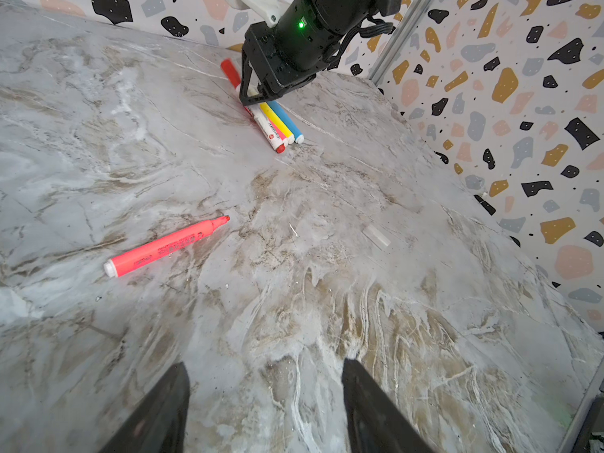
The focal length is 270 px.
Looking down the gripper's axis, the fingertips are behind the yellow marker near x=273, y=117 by 39.1cm.
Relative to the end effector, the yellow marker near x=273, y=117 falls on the right.
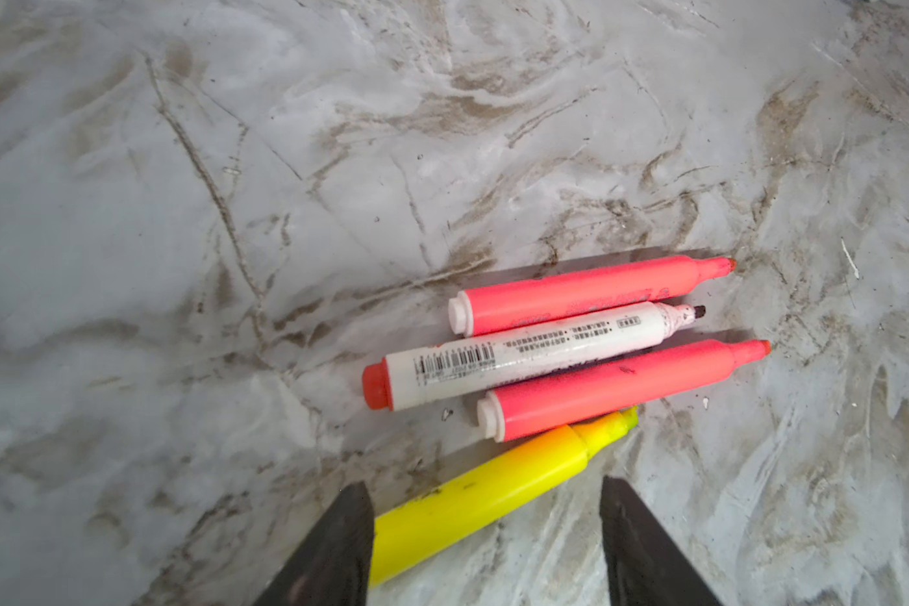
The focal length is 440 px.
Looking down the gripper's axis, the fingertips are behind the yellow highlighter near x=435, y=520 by 2.3cm.
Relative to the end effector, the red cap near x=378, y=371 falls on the left.
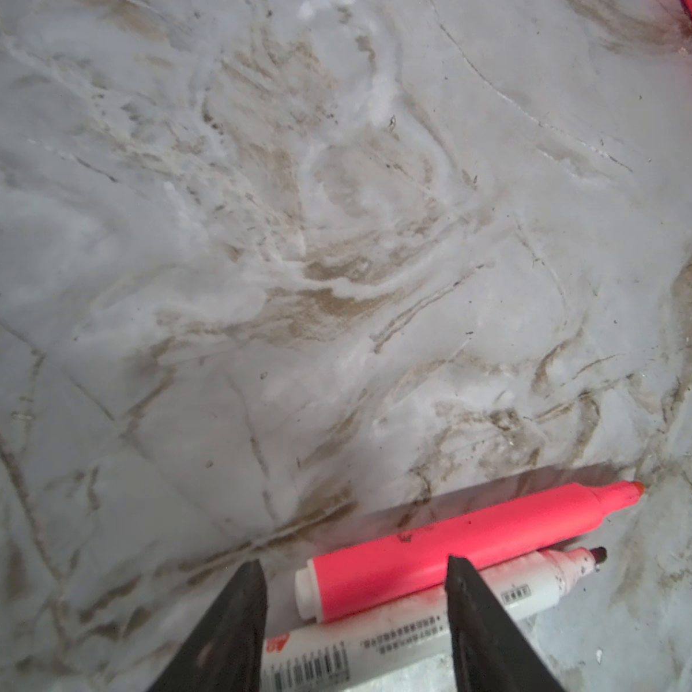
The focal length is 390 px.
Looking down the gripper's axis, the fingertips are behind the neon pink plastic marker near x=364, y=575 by 1.2cm.
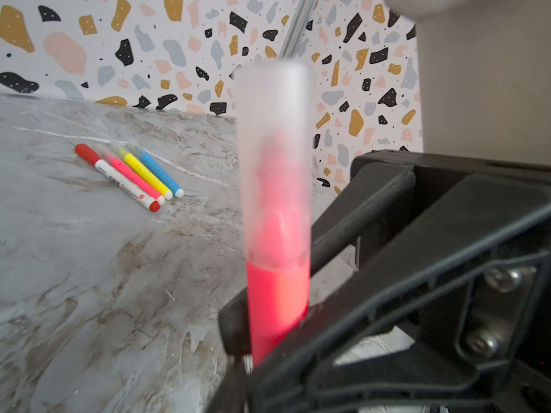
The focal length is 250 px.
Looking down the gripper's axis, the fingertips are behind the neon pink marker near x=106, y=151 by 33.6cm.
